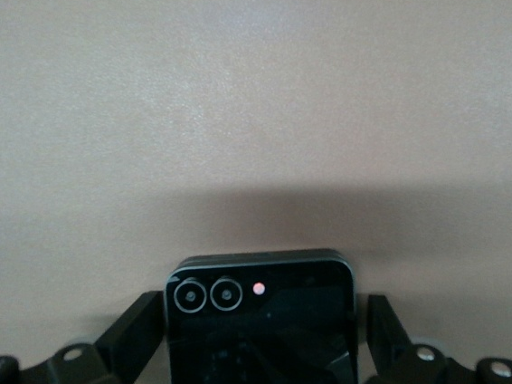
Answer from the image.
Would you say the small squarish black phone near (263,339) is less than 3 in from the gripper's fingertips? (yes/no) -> yes
